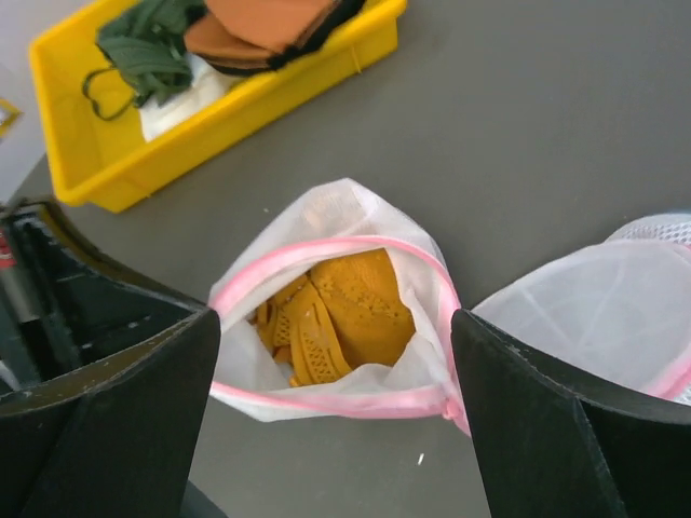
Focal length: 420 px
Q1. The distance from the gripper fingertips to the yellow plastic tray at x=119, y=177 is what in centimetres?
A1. 33.7

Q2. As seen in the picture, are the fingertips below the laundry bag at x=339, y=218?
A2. yes

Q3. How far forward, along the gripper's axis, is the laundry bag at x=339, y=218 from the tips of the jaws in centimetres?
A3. 12.6

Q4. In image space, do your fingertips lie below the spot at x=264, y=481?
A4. no

